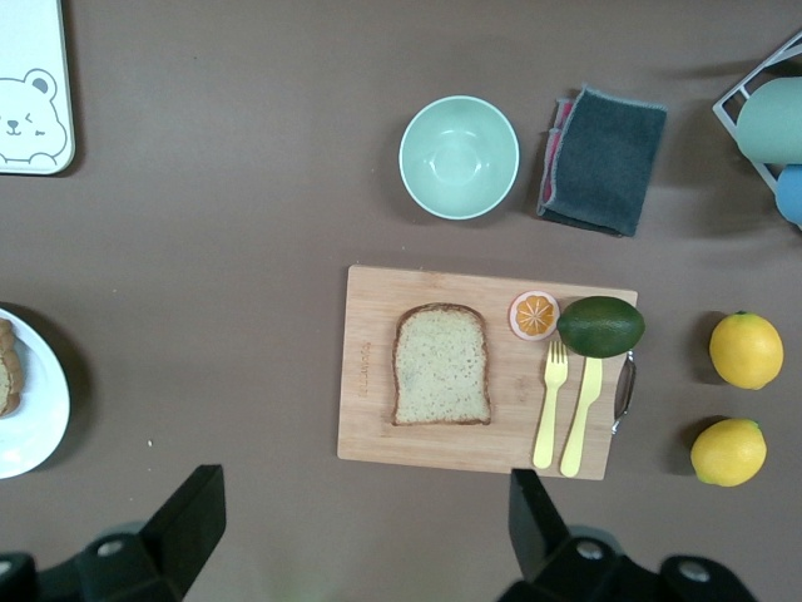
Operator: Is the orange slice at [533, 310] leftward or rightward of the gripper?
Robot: right
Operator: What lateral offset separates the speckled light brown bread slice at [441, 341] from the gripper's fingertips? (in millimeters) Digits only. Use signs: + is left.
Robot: -56
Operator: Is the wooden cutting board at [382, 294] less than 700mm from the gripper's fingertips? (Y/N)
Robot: Y
